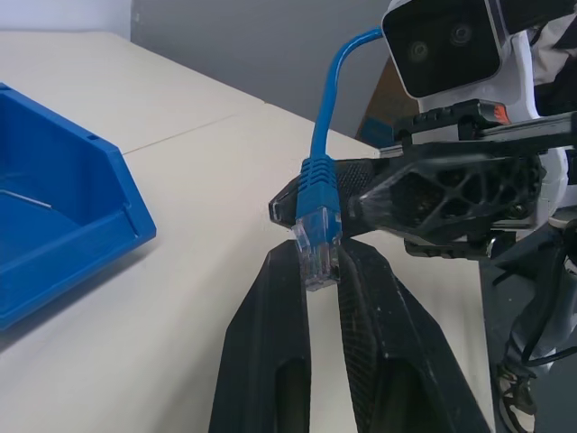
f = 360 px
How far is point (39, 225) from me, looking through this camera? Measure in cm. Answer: 24.6cm
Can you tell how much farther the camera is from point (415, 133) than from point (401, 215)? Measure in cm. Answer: 4.1cm
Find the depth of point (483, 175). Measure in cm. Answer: 11.0cm
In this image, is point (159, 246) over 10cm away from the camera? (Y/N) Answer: Y
